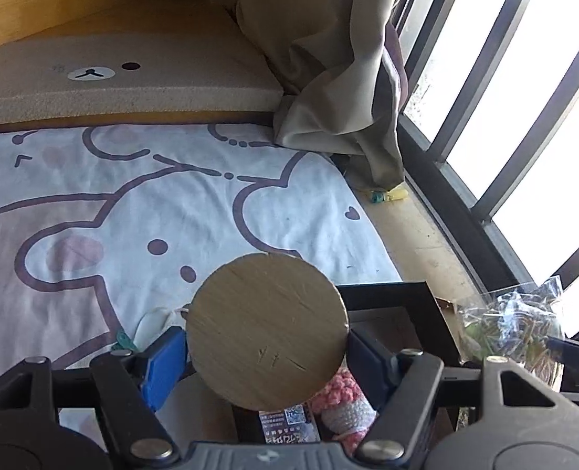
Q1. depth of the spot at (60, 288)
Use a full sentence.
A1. The spot at (60, 288) is at a depth of 31.3 cm.

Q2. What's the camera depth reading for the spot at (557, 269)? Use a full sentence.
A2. Measured from the camera, the spot at (557, 269) is 38.5 cm away.

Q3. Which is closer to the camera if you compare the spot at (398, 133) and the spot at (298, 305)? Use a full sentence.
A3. When the spot at (398, 133) and the spot at (298, 305) are compared by distance to the camera, the closer is the spot at (298, 305).

